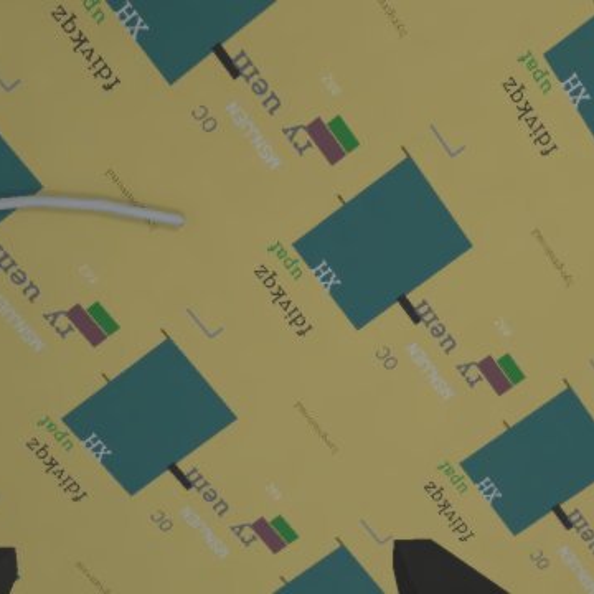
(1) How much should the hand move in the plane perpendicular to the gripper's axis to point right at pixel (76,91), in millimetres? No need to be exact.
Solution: left: 82 millimetres, then up: 89 millimetres
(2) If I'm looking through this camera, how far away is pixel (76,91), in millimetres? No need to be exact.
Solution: 322 millimetres
